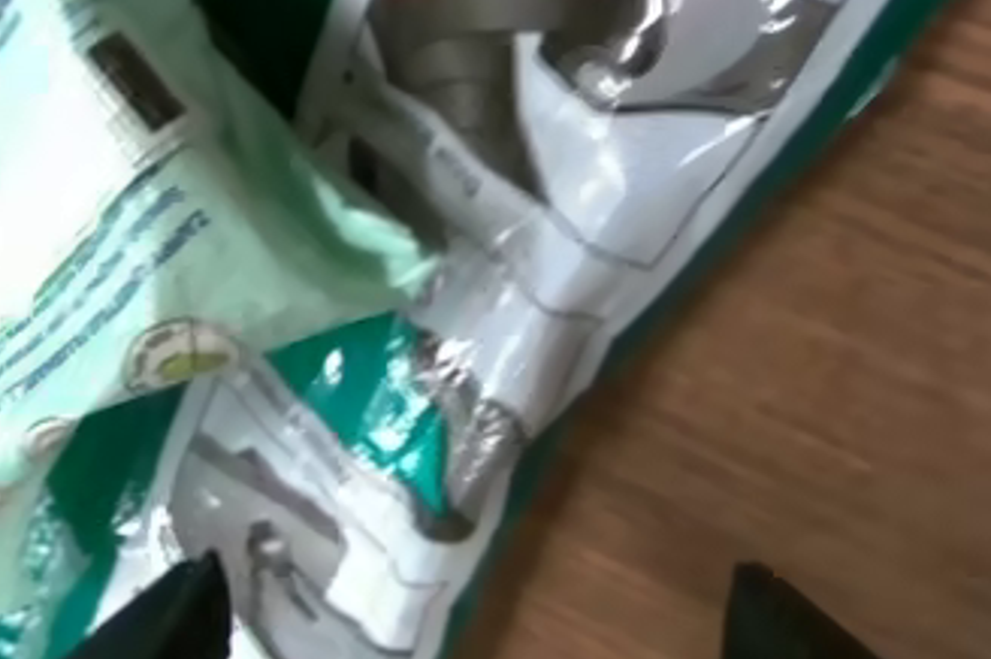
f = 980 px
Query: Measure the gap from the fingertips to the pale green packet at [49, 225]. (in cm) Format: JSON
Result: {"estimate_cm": 5.8}
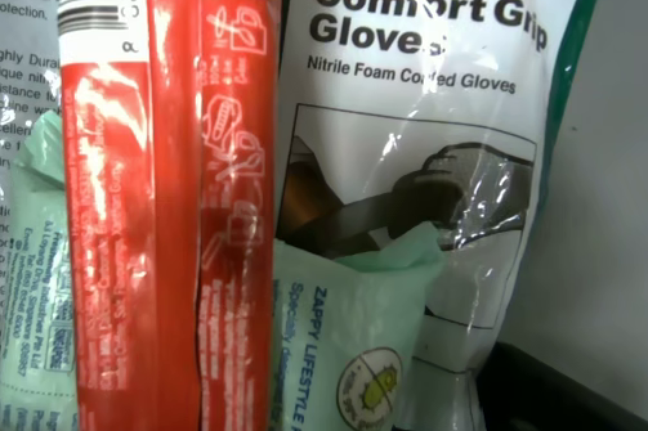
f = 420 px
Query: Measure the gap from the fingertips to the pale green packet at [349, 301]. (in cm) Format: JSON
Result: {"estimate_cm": 4.4}
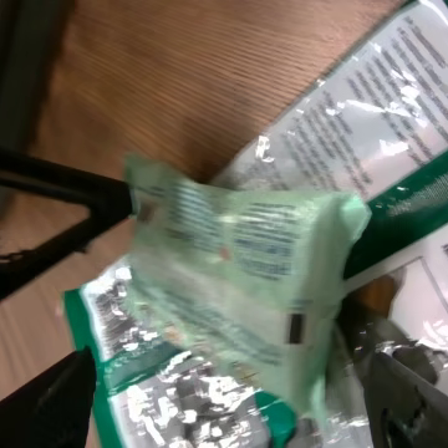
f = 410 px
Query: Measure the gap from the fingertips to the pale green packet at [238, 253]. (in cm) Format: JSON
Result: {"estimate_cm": 5.6}
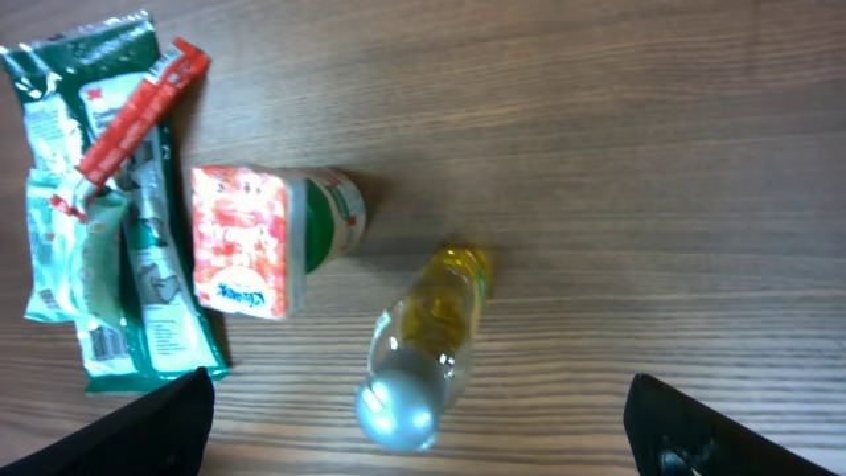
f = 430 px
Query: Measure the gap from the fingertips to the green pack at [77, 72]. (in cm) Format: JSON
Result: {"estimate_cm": 39.7}
